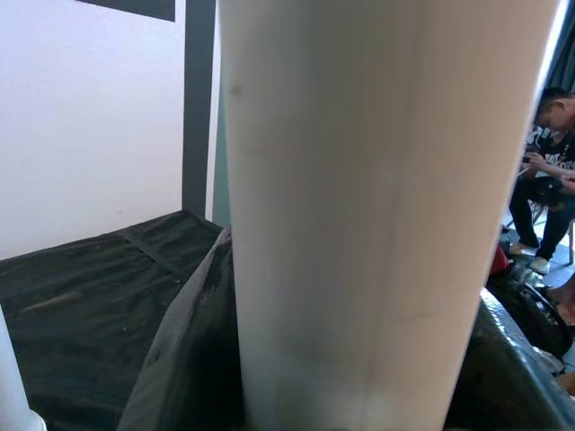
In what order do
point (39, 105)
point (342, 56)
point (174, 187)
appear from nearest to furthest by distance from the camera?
point (342, 56) < point (39, 105) < point (174, 187)

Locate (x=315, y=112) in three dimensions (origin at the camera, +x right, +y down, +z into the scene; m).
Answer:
(0.003, -0.013, 0.047)

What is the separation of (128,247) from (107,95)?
27.9 cm

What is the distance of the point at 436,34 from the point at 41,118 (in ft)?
2.117

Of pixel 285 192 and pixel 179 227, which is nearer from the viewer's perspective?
pixel 285 192

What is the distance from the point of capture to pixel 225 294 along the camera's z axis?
6.4 centimetres

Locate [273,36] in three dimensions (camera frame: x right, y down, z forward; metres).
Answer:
(-0.002, -0.022, 0.046)

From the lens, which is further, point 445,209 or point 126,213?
point 126,213

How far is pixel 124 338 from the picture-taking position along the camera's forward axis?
1.586ft

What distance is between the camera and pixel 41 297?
54.1cm

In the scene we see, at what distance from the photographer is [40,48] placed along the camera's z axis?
0.517 metres

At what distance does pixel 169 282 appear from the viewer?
0.626 metres

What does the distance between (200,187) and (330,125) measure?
0.821m

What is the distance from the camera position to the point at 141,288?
1.971 feet

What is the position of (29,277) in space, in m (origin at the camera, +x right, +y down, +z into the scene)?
(-0.409, 0.098, 0.569)

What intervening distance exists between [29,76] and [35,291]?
12.37 inches

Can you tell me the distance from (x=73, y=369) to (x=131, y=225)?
0.351 m

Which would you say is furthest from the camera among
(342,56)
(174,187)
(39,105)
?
(174,187)

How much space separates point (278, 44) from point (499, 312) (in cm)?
5.9

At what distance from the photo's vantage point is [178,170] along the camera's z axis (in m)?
0.778

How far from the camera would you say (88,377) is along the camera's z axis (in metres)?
0.414

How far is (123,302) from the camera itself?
22.09 inches

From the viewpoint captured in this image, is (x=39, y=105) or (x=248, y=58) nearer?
(x=248, y=58)
